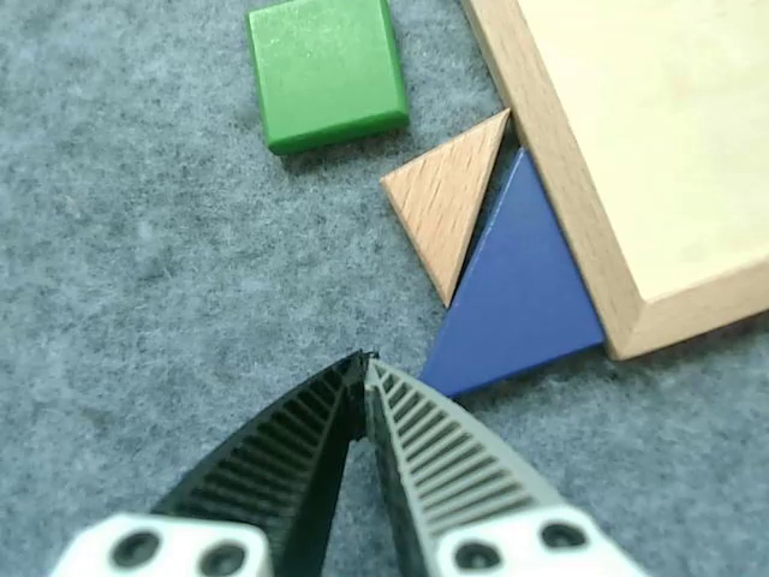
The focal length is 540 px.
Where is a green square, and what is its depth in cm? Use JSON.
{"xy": [327, 70], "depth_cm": 12.9}
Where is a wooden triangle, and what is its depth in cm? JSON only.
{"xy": [451, 200], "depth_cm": 12.4}
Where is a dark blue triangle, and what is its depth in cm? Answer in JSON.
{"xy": [518, 290], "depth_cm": 12.0}
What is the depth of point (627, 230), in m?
0.123
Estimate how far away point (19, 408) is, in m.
0.142
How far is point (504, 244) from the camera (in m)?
0.122
